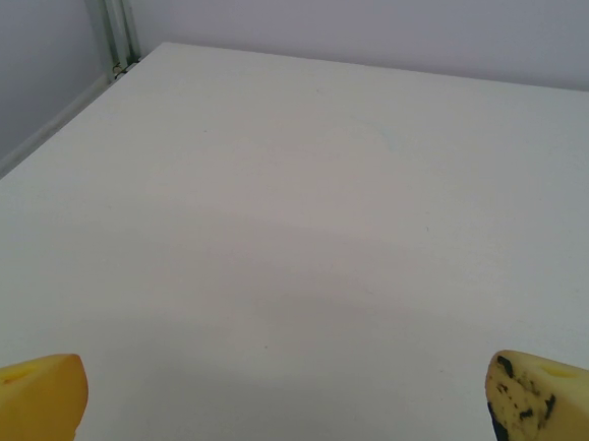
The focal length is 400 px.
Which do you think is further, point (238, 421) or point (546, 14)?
point (546, 14)

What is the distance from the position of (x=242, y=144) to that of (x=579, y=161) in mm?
256

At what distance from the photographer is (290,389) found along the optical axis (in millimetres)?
172

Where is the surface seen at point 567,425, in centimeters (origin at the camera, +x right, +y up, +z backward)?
(4.8, -3.6, -7.0)

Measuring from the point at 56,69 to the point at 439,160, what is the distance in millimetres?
359

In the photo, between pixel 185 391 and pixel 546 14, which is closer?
pixel 185 391

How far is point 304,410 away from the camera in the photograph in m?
0.166

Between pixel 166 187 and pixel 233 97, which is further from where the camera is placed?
pixel 233 97

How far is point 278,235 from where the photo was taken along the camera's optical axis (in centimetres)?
23.8

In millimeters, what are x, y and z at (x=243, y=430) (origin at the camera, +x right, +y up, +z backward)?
(-21, -85, -159)

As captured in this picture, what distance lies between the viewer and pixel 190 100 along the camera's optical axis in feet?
1.150

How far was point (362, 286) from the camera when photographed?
0.214 metres

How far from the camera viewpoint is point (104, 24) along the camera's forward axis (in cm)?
41.5

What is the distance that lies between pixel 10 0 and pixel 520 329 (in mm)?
431

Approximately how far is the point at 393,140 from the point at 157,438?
0.257m

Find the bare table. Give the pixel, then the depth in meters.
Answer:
[284,185], 0.271 meters

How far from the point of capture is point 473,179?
0.938 feet

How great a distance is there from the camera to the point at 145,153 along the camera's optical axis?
0.951 feet
